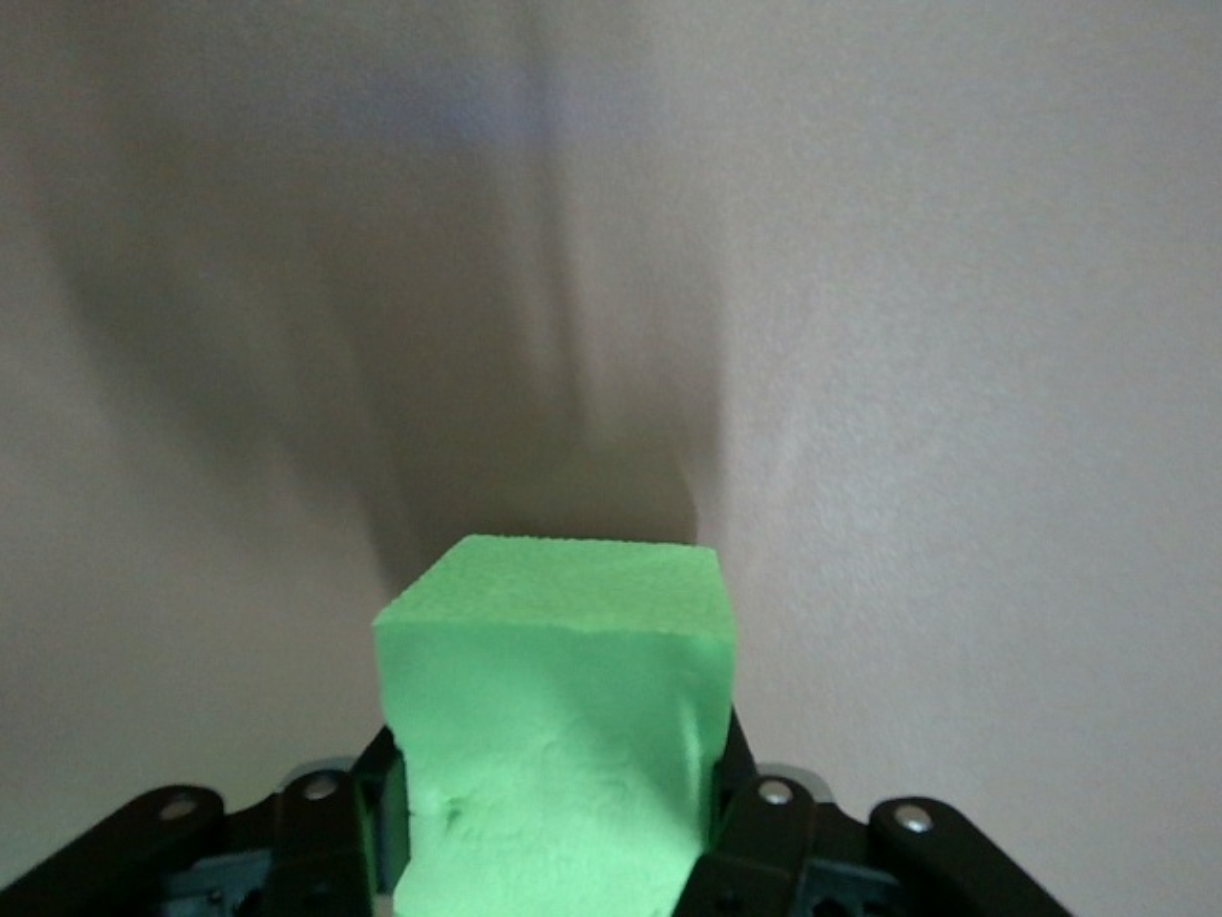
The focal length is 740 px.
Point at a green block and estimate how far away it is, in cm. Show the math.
Position in the image: (558, 673)
Opposite edges: (390, 726), (726, 726)
Apparent span = 726 − 390 = 336 px
Physical span ≈ 5.6 cm
Depth = focal length × physical span / apparent span = 740 × 5.6 / 336 = 12.3 cm
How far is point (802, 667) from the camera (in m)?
0.195
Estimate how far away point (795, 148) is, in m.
0.156
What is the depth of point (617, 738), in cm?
12.3
